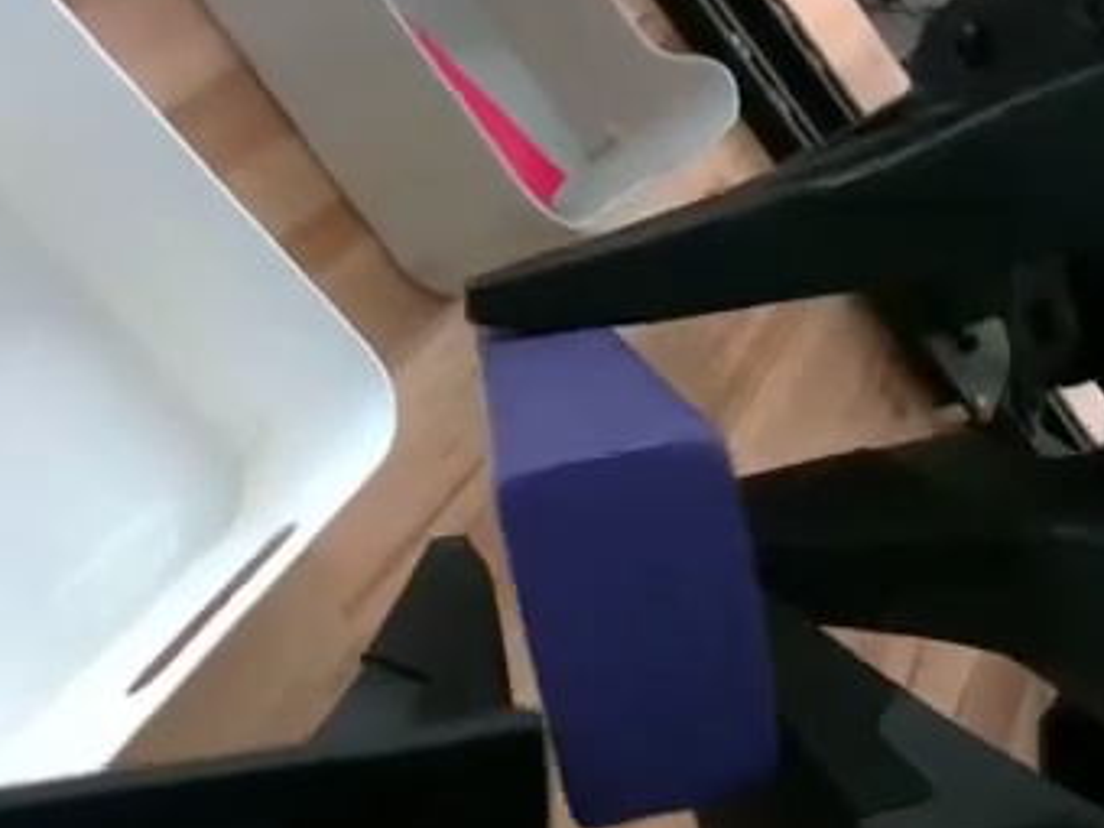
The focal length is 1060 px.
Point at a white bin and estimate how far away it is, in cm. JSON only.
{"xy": [293, 397], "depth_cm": 30.7}
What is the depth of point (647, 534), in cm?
7.6
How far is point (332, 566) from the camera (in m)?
0.34
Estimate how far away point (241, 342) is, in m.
0.30
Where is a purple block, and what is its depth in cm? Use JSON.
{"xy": [634, 612], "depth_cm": 7.6}
